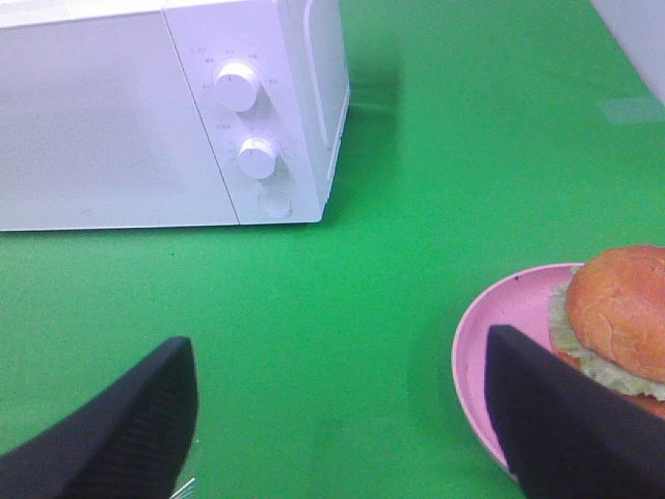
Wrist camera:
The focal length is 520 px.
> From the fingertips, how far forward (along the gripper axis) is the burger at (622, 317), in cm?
That'd be 17.3 cm.
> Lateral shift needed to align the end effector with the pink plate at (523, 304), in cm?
16.2 cm right.
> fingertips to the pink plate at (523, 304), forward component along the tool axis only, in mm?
277 mm in the pointing direction.
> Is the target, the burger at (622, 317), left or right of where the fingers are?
Looks like right.
